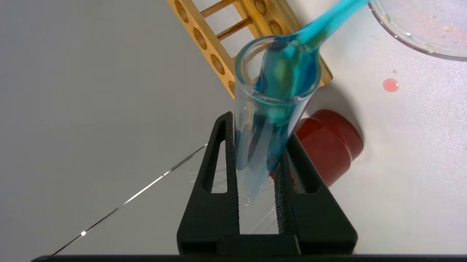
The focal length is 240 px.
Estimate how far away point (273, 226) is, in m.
0.456
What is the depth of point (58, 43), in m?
0.376
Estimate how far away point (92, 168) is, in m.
0.385
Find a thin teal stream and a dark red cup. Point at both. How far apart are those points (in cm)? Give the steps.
Thin teal stream: pixel (328, 20), depth ≈ 19.3 cm
Dark red cup: pixel (328, 145), depth ≈ 24.5 cm
Gap in the image plane ≈ 11.0 cm
Depth gap = 24.5 - 19.3 = 5.2 cm
Distance = √(gap in the image plane² + depth gap²) = √(11.0² + 5.2²) = 12.2 cm
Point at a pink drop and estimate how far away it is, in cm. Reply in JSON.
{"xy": [390, 84], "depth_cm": 18.9}
